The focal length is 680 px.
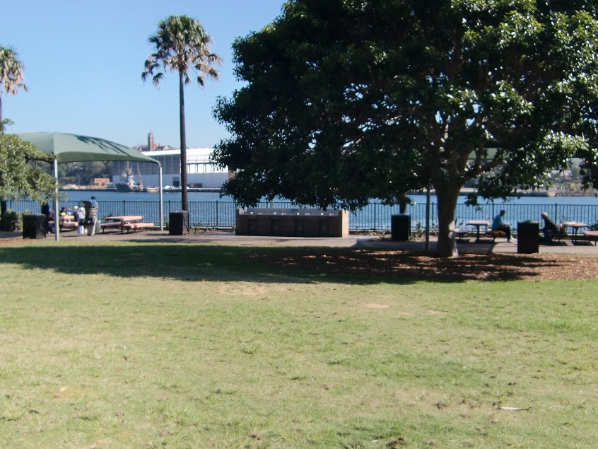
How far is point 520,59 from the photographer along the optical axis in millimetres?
13401

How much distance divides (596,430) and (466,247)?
1516 centimetres

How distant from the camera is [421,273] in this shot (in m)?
14.1

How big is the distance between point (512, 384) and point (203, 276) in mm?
8011

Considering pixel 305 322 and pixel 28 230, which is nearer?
pixel 305 322

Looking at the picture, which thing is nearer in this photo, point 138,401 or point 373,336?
point 138,401

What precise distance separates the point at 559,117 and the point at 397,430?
9649mm

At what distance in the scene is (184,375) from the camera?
250 inches

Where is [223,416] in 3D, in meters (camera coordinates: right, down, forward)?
(-0.59, 1.49, 5.27)

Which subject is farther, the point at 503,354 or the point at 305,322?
the point at 305,322

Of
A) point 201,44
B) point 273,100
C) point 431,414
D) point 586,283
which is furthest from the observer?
point 201,44

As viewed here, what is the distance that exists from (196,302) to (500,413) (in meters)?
5.70

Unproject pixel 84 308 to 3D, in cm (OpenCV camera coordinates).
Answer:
(-303, 119, 949)

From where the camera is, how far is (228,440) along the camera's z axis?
4793 millimetres

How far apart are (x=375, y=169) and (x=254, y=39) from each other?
212 inches

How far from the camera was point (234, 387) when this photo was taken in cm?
602

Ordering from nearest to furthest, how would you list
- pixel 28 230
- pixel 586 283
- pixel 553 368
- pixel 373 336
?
pixel 553 368
pixel 373 336
pixel 586 283
pixel 28 230

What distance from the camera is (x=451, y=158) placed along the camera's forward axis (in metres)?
15.1

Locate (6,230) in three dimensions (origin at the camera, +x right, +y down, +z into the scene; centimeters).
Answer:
(-1140, 22, 2612)

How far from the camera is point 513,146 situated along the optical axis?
42.5 feet

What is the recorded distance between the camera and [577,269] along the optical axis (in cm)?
1494

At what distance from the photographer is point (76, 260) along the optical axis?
613 inches

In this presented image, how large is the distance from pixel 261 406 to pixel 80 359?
2289 mm
